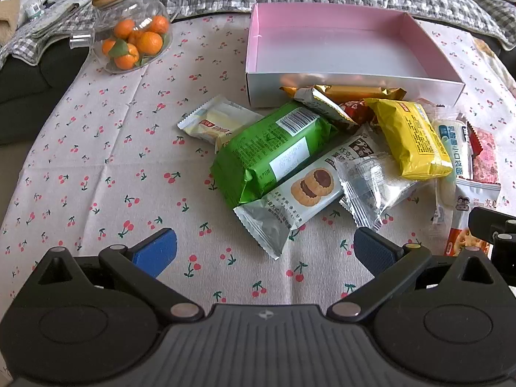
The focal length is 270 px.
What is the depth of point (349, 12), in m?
0.369
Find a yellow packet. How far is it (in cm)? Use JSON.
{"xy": [417, 149], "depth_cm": 18.0}
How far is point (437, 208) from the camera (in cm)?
19.8
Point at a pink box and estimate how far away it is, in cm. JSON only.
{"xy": [300, 44], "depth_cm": 36.6}
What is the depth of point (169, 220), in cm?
22.6
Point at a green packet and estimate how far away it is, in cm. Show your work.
Position in the image: (255, 160)
Edges: (220, 189), (315, 113)
Size in pixels = sqrt((315 - 220)^2 + (189 - 113)^2) = 122 px
Physical size ≈ 10.2 cm
Depth = focal length * physical size / size in pixels = 270 * 10.2 / 122 = 22.6 cm
